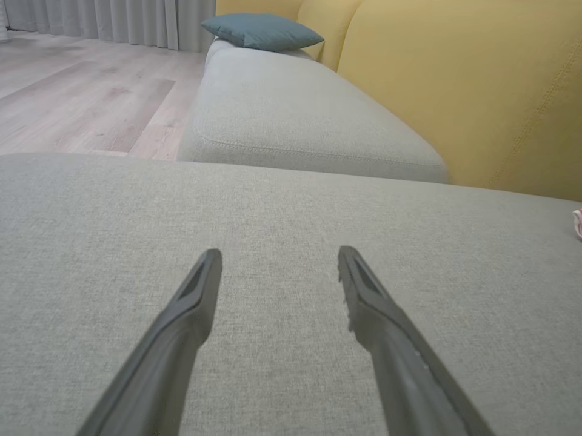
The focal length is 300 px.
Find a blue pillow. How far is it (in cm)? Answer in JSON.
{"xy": [268, 32], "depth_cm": 140.6}
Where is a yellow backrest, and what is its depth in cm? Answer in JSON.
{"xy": [522, 80], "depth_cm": 51.6}
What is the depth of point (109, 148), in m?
1.132
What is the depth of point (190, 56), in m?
2.902
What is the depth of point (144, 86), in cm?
184.1
